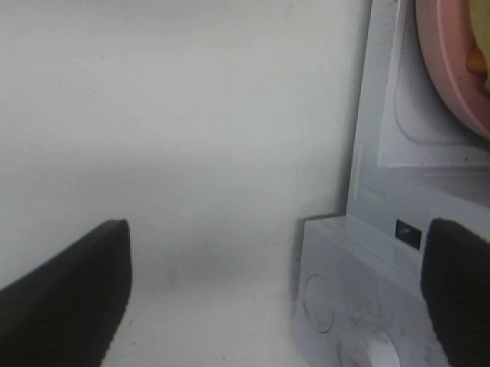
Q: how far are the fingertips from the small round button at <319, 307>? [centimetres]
20.3 centimetres
